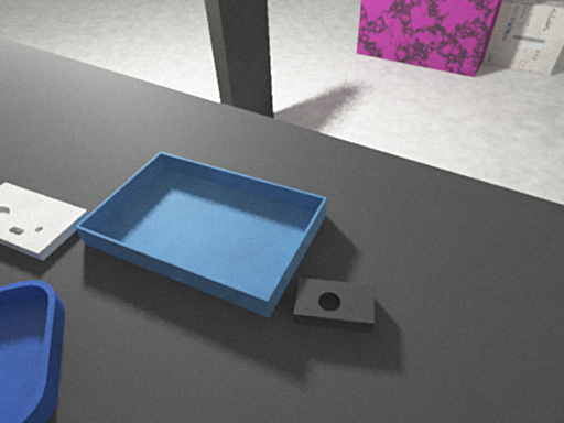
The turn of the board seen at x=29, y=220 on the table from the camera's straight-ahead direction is 64 deg.
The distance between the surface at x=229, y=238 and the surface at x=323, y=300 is 12.9 cm.
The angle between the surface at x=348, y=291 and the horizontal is 0 deg.
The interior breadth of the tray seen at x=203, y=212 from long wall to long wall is 14.4 cm.
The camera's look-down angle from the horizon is 44 deg.
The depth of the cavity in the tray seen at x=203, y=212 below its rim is 2.5 cm.
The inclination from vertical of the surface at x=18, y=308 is 90 deg.
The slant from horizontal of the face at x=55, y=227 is 0 deg.
